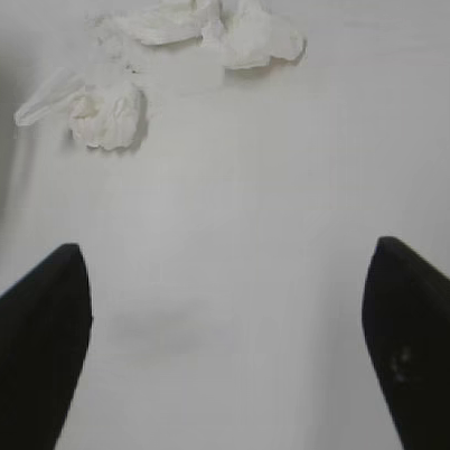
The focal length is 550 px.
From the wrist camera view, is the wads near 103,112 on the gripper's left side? Yep.
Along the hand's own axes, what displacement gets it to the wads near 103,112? Left: 7.3 cm / down: 3.3 cm / forward: 22.5 cm.
